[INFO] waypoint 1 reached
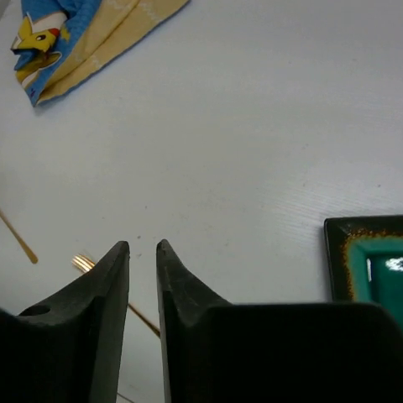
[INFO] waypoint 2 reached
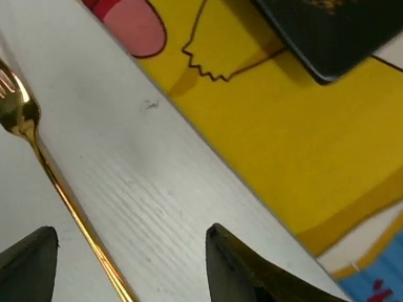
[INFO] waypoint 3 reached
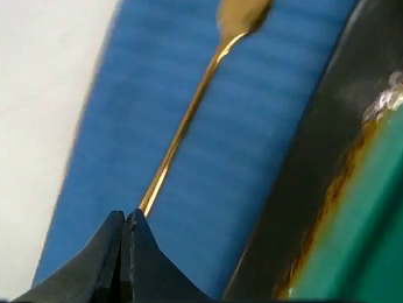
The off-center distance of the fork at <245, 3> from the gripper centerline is 5.1 cm right.
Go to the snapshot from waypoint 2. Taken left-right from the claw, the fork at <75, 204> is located 3.2 cm left.
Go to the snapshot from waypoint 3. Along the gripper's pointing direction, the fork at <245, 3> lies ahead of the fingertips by 10.5 cm.
